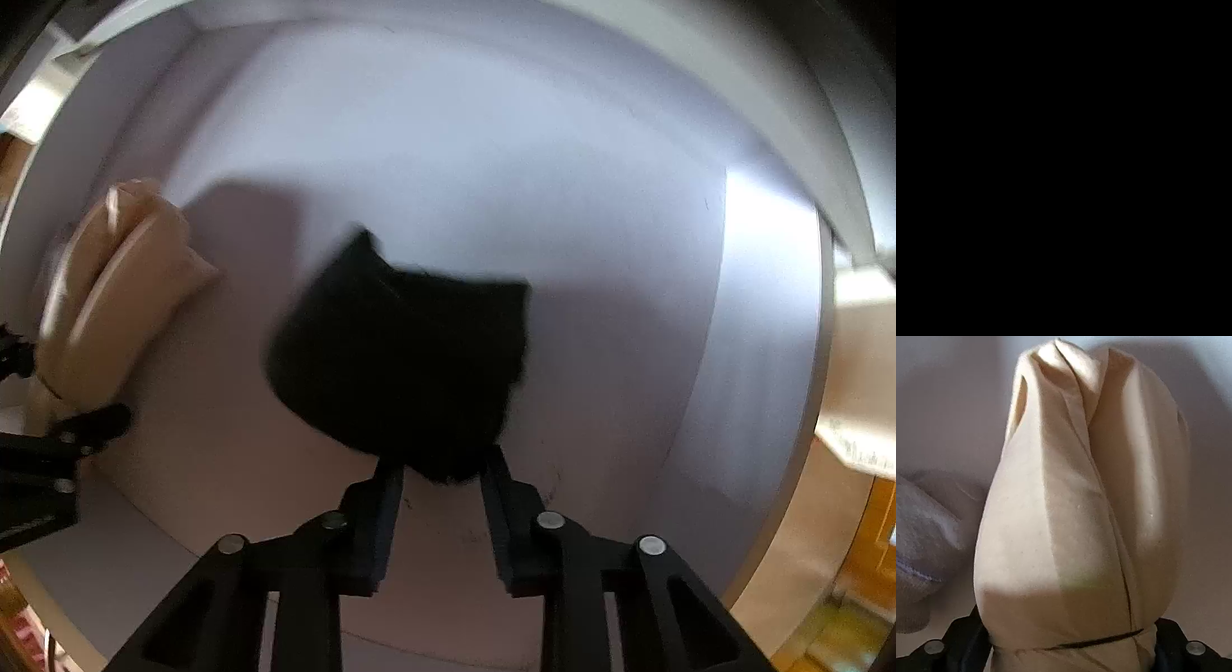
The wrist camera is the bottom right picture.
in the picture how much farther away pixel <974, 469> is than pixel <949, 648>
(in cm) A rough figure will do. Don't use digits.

Ten centimetres.

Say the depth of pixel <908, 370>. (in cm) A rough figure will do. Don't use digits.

Seventeen centimetres.

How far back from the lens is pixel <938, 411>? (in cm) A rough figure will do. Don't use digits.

Seventeen centimetres.

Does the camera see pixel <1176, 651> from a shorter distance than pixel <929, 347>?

Yes.

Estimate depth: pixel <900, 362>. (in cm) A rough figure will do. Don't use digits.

Seventeen centimetres.

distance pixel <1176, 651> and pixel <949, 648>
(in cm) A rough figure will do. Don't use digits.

Eight centimetres.

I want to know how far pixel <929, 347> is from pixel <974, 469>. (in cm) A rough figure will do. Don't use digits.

Eleven centimetres.

